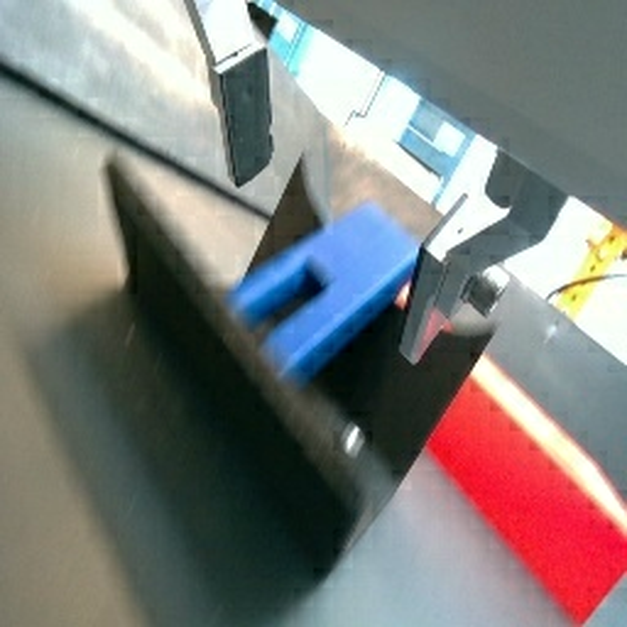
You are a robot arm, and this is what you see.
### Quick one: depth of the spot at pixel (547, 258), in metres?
1.761 m

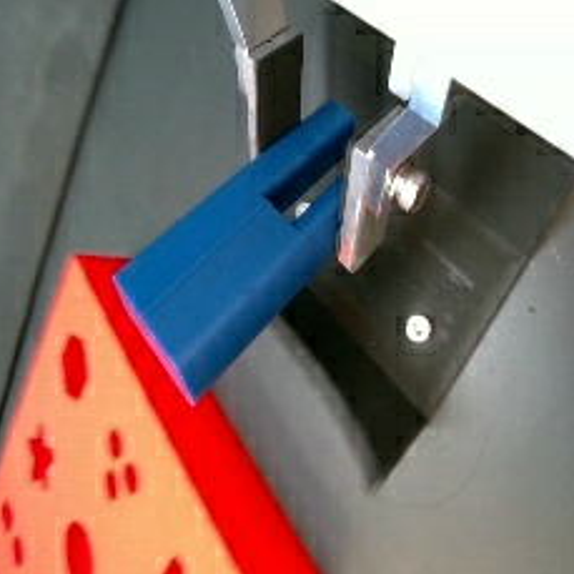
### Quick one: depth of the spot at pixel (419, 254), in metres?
0.188 m

